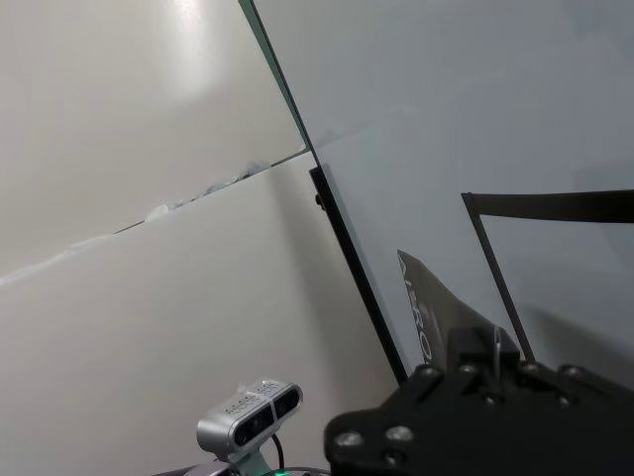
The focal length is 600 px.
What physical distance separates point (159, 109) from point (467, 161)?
966mm

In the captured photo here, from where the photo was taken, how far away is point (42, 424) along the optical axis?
1114 millimetres

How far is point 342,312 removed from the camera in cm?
112.2

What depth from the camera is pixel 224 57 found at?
1.241 meters

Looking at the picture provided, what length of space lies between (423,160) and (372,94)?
92 millimetres

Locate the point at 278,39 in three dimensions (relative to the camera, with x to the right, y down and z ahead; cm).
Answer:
(-6.3, -27.8, 81.0)

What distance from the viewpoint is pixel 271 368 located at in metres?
1.125

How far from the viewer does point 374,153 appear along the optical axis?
61.0 centimetres

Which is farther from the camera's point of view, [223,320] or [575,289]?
[223,320]

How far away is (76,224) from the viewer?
4.050ft

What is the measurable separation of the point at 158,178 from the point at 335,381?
0.549 metres

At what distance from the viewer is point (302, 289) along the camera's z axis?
3.663 feet

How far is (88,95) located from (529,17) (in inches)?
44.45

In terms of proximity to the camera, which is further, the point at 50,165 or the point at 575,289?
the point at 50,165

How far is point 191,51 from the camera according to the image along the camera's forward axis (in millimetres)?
1237

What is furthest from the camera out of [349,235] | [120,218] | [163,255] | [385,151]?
[120,218]

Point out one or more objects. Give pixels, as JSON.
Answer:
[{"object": "stand", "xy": [252, 463]}]

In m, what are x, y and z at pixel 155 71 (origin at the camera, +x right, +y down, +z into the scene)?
(-0.349, -0.356, 1.234)
